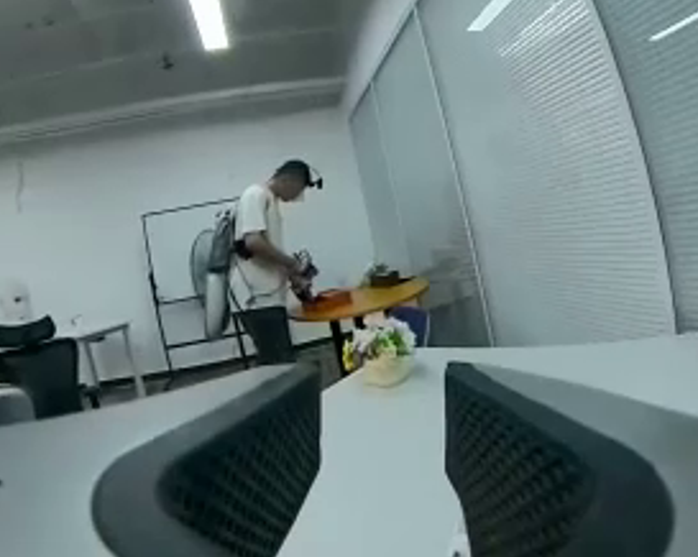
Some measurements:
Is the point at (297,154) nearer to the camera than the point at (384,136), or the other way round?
I'd say the point at (384,136).
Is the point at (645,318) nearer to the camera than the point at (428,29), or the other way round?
I'd say the point at (645,318).
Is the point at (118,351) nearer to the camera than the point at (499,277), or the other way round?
I'd say the point at (499,277).
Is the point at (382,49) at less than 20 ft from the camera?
yes
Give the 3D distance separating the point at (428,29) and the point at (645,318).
The distance is about 5.8 ft.
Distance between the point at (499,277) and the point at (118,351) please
About 13.8 ft.
